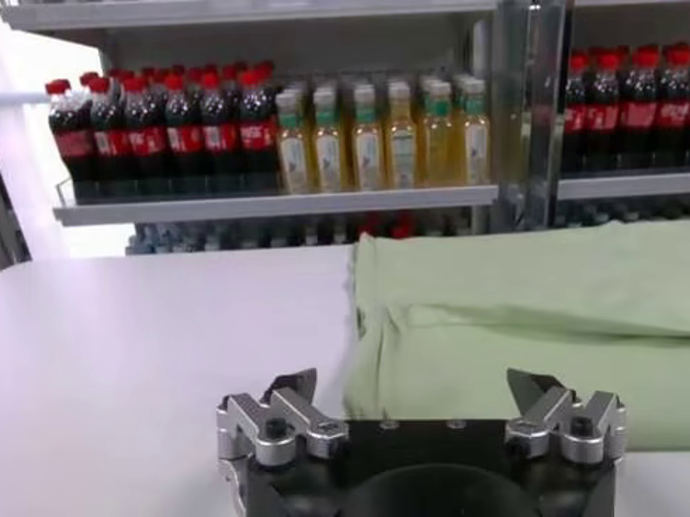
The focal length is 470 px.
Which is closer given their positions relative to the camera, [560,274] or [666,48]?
[560,274]

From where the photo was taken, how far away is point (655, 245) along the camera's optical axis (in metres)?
0.414

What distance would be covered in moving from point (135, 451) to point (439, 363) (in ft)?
0.571

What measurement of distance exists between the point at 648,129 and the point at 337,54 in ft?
2.411

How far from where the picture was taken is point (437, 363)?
0.937ft

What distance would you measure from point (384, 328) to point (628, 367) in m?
0.157

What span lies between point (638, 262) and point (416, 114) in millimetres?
629

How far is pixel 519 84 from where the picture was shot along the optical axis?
781mm

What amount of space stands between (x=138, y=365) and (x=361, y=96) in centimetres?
71.8

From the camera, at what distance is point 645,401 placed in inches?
9.31

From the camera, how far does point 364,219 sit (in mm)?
1123

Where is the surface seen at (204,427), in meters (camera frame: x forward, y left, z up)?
(0.255, 0.075, -0.091)

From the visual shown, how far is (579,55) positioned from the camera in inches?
33.47

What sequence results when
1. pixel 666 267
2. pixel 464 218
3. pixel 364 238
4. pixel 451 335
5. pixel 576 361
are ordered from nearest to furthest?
pixel 576 361, pixel 451 335, pixel 666 267, pixel 364 238, pixel 464 218

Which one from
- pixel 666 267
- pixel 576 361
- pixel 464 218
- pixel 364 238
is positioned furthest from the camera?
pixel 464 218

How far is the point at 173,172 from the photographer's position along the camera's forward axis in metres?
0.961

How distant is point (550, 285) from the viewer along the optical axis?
0.362 m

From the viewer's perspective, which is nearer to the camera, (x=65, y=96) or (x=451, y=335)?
(x=451, y=335)

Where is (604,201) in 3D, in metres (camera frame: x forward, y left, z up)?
(1.114, -0.656, 0.144)

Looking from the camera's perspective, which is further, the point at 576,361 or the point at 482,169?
the point at 482,169

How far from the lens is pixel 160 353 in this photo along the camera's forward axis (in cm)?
32.3

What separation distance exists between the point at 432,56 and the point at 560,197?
0.517 m

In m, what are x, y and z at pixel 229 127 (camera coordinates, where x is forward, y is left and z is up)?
(0.914, 0.218, 0.251)
